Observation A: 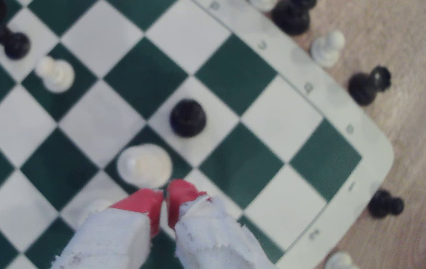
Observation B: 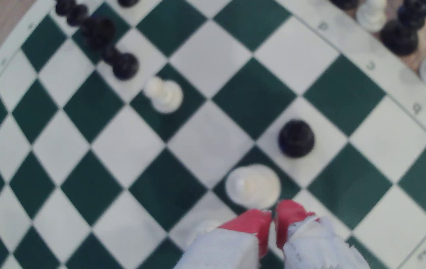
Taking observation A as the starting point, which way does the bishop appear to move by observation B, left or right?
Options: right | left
right
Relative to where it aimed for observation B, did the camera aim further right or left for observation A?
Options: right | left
right
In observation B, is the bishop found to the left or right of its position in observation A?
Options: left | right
right
